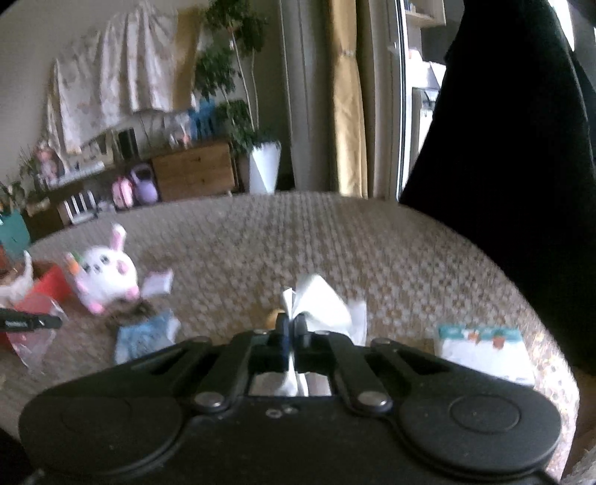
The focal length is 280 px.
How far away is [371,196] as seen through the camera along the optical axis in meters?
1.67

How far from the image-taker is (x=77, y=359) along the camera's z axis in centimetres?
27.4

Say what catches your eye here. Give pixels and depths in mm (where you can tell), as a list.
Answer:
- yellow soft toy (273, 316)
- tissue pack (484, 349): 230 mm
- bunny (104, 277): 334 mm
- white tissue (320, 302)

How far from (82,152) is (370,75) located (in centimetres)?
205.4

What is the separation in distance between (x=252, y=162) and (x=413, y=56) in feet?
3.98

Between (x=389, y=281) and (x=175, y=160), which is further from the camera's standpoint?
(x=175, y=160)

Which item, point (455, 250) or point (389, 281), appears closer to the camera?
point (389, 281)

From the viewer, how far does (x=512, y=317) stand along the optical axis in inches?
11.18

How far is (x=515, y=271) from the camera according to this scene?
426mm

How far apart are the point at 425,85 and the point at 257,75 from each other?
1.08m

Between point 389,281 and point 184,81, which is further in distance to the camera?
point 184,81

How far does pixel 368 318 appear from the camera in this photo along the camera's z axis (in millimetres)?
323

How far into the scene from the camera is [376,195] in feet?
5.44

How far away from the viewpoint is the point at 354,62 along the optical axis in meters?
1.25

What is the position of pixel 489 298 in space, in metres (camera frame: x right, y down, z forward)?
(0.282, 0.062, 0.321)

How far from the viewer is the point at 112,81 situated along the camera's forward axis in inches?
51.82

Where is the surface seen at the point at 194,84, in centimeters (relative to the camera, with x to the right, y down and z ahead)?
(-64.1, -111.0, 148.6)

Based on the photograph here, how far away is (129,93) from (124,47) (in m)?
0.37
